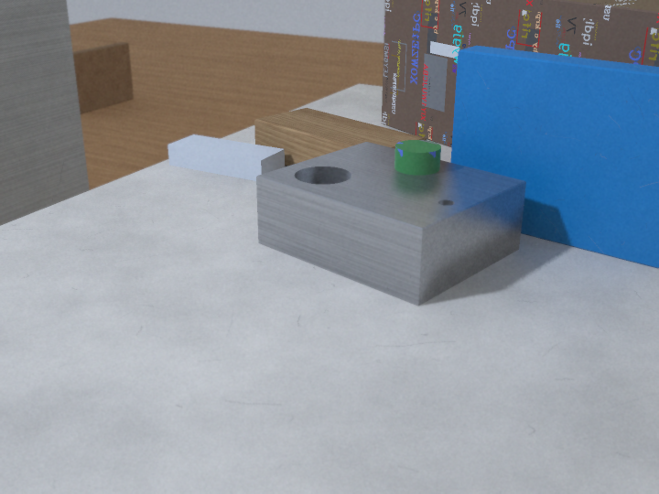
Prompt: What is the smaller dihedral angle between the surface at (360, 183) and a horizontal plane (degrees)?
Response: ~0°

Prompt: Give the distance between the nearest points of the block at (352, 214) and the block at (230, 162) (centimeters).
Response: ~6 cm

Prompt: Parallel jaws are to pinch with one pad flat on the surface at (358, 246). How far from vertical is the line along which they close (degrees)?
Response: ~90°

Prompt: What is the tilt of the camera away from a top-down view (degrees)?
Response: ~67°

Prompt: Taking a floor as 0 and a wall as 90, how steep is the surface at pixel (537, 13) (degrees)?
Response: ~90°

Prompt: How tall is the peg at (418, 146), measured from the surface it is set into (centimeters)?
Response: ~1 cm

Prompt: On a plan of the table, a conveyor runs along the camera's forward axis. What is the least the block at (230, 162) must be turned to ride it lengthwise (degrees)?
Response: ~62°

